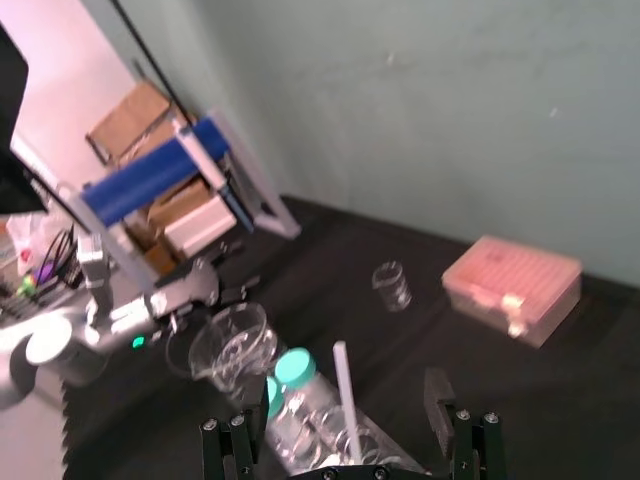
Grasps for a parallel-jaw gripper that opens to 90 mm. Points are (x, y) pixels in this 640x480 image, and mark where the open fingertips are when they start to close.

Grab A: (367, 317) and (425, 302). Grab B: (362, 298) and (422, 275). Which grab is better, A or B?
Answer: B

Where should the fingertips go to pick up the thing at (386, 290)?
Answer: [[372, 298], [415, 281]]

